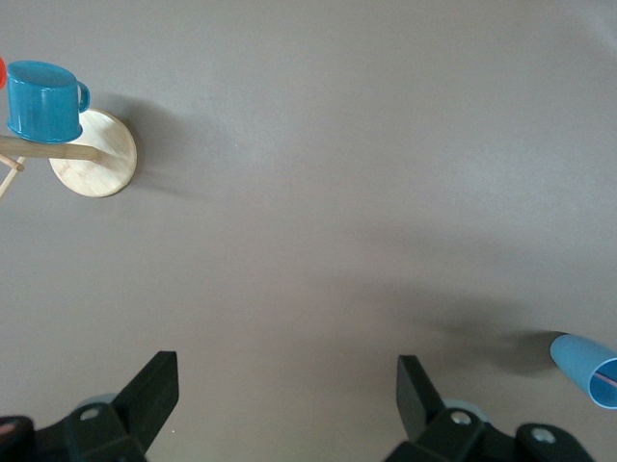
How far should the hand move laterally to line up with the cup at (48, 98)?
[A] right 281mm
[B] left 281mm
[B]
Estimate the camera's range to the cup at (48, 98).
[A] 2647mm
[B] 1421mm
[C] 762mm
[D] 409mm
[D]
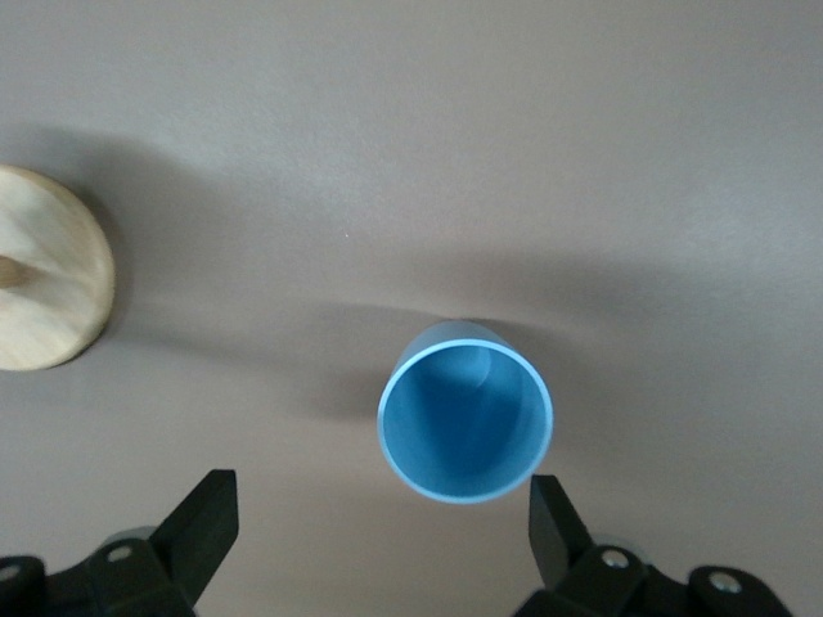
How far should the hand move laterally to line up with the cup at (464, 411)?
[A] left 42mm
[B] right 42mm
[B]
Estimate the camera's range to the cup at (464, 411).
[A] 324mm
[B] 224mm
[A]
